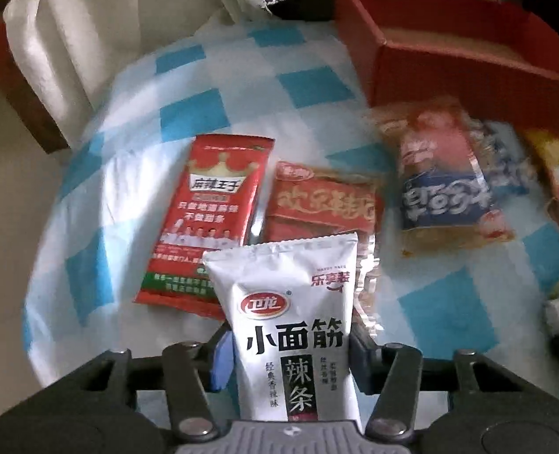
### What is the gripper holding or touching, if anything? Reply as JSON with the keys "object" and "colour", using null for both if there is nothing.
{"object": "snack packet", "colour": "white"}

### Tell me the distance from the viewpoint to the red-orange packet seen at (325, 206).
About 19.8 centimetres.

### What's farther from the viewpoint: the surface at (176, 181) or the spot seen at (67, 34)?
Probably the spot seen at (67, 34).

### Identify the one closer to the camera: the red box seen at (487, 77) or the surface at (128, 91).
The red box seen at (487, 77) sits closer.

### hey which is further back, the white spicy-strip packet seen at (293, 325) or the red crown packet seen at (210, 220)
the red crown packet

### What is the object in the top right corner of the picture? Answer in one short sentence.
It is a red box with an open top.

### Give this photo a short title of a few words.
Snack packets on a checked tablecloth

